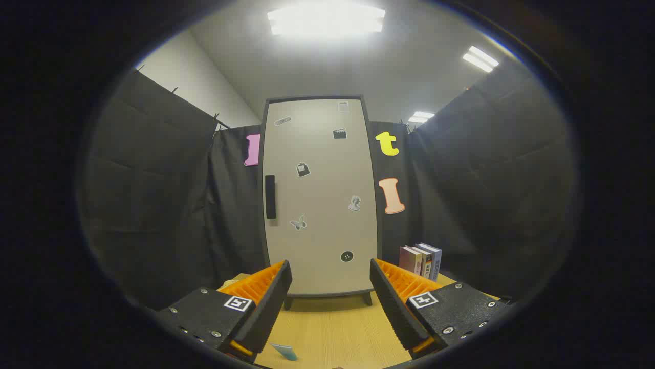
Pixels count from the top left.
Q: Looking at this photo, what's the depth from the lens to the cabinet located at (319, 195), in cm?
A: 51.2 centimetres.
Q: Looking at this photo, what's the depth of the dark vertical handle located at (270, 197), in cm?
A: 48.7 centimetres.
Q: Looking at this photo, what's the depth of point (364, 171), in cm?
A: 53.2 centimetres.
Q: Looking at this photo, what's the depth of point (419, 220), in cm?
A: 114.4 centimetres.
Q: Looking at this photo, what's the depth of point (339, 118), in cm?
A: 54.2 centimetres.
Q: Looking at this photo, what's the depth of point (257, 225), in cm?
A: 116.8 centimetres.
